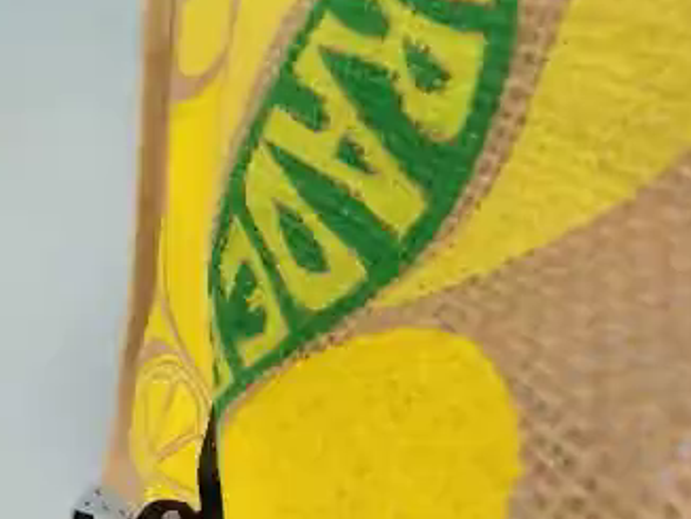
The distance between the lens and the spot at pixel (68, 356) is one hundred centimetres.
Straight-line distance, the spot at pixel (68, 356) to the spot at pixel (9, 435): twenty-six centimetres.
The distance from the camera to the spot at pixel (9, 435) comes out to one hundred three centimetres.
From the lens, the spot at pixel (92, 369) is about one hundred centimetres away.
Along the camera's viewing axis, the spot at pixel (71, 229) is ninety-six centimetres out.
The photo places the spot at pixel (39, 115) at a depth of ninety-three centimetres.
